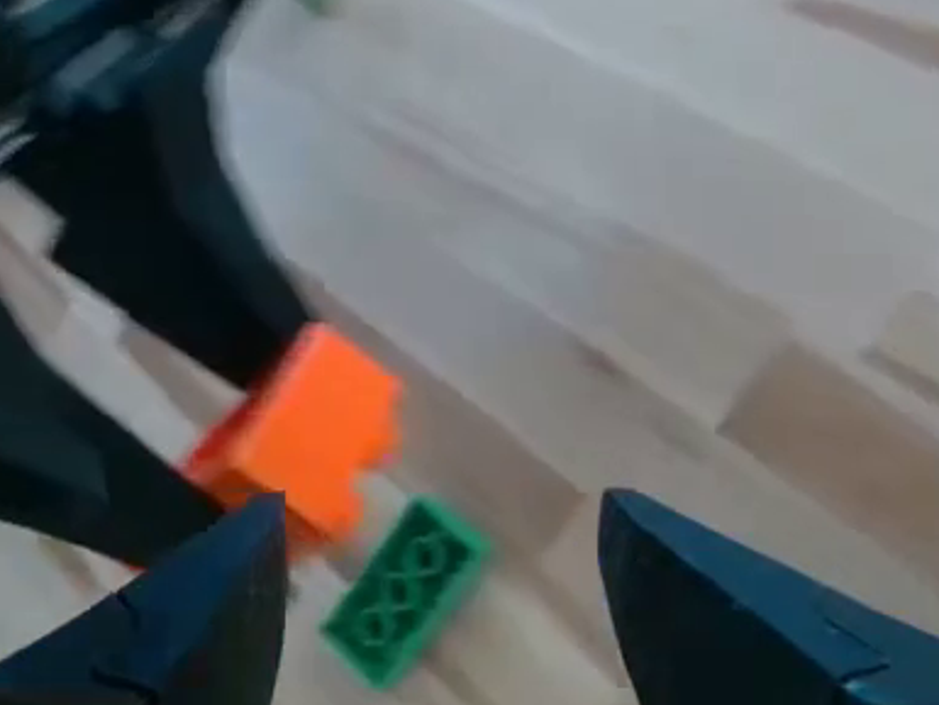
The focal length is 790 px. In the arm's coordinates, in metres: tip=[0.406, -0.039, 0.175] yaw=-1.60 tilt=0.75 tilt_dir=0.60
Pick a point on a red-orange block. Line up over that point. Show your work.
Red-orange block: at (306, 435)
Spot straight below the gripper: (671, 550)
Gap right in the image ≈ -0.043 m
Gap up in the image ≈ 0.020 m
Image right, in the arm's axes = (cos(yaw), sin(yaw)) = (cos(-1.60), sin(-1.60)) = (-0.029, -1.000)
Image up, in the arm's axes = (-sin(yaw), cos(yaw)) = (1.000, -0.029)
Move = gap right × image right + gap up × image up = -0.043 × (-0.029, -1.000) + 0.020 × (1.000, -0.029) = (0.021, 0.042) m
New position = tip + move = (0.406, -0.039) + (0.021, 0.042) = (0.427, 0.003) m
Distance to move = √(0.021² + 0.042²) = 0.047 m
Lined up to begin with (within 0.02 m)? 0.047 ≥ 0.02, so no
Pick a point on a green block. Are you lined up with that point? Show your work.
Green block: at (393, 613)
Spot straight below the gripper: (671, 550)
Gap right in the image ≈ -0.093 m
Gap up in the image ≈ -0.022 m
Image right, in the arm's axes = (cos(yaw), sin(yaw)) = (cos(-1.60), sin(-1.60)) = (-0.029, -1.000)
Image up, in the arm's axes = (-sin(yaw), cos(yaw)) = (1.000, -0.029)
Move = gap right × image right + gap up × image up = -0.093 × (-0.029, -1.000) + (-0.022) × (1.000, -0.029) = (-0.019, 0.094) m
New position = tip + move = (0.406, -0.039) + (-0.019, 0.094) = (0.387, 0.055) m
Distance to move = √((-0.019)² + 0.094²) = 0.096 m
Lined up (within 0.02 m)? 0.096 ≥ 0.02, so no
